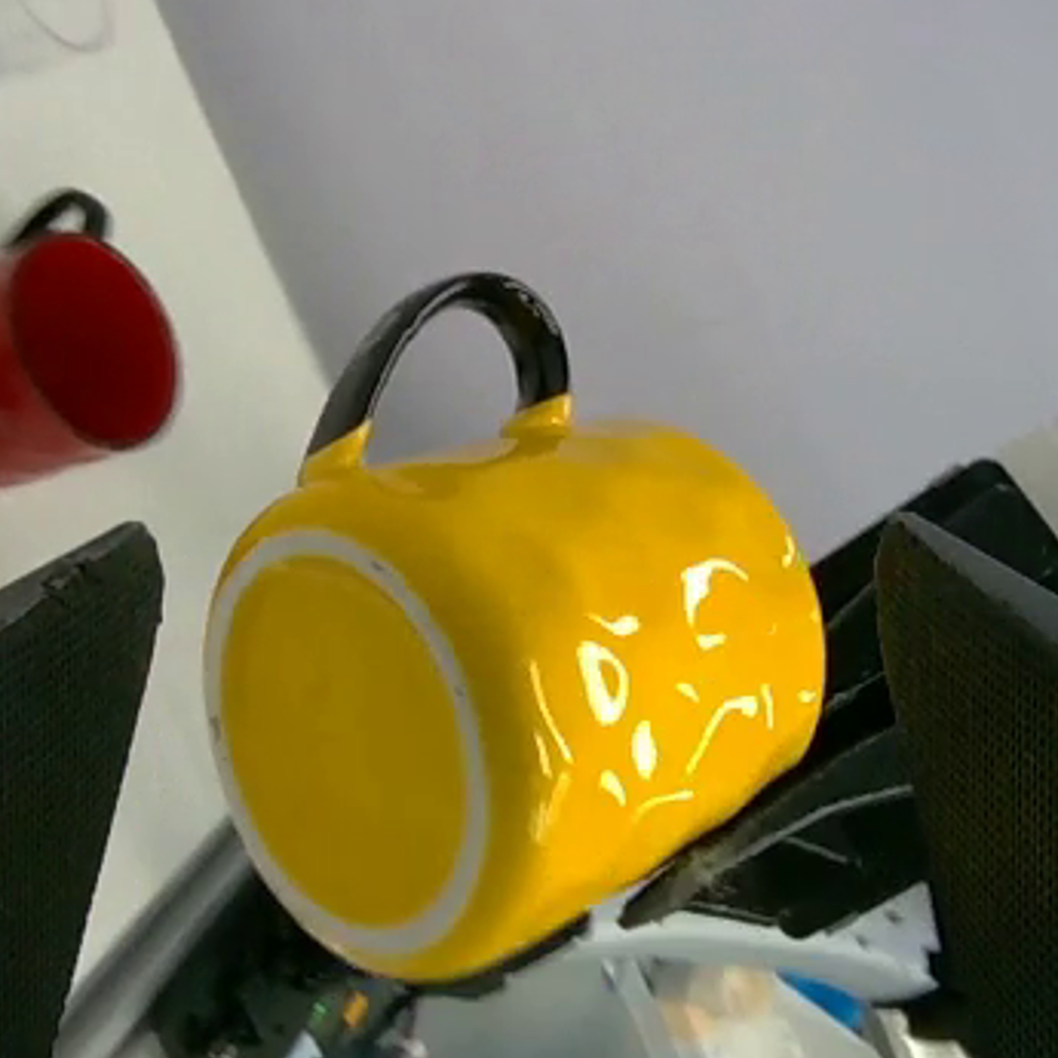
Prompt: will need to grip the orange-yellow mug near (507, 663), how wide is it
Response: About 0.092 m

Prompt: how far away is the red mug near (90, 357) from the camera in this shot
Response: About 0.504 m

